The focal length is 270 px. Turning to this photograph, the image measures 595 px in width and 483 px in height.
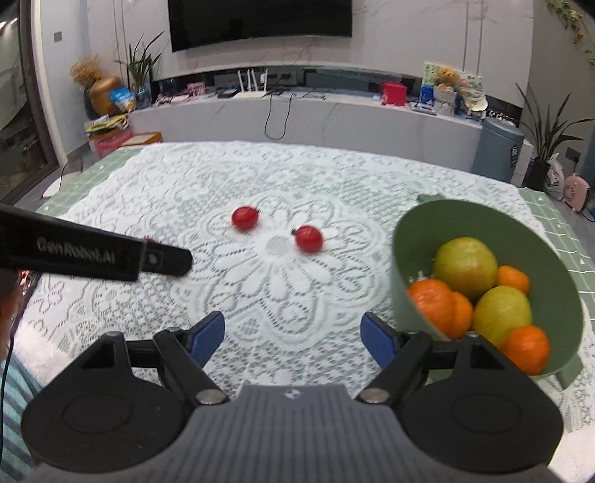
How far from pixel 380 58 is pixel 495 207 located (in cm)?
143.3

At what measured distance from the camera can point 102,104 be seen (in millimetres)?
1626

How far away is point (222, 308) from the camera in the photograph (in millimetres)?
258

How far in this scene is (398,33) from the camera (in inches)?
46.32

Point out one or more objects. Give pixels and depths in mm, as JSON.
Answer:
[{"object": "green bowl", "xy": [483, 230], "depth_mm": 244}]

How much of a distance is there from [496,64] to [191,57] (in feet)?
6.70

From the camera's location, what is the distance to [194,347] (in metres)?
0.09

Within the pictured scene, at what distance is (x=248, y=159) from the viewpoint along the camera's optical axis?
51.7cm

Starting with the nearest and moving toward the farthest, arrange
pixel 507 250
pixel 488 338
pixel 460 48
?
pixel 488 338, pixel 507 250, pixel 460 48

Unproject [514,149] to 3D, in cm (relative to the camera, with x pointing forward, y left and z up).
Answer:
(99.0, -109.6, 50.1)

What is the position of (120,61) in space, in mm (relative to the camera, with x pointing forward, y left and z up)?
(1553, 1410, 1552)

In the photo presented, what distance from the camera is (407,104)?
4.508 ft

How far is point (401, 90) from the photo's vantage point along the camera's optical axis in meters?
1.32

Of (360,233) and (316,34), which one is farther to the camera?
(316,34)

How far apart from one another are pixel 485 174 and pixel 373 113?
2.277ft

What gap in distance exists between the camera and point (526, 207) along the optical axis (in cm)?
39.3

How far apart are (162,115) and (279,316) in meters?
1.94

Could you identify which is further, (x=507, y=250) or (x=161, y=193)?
(x=161, y=193)
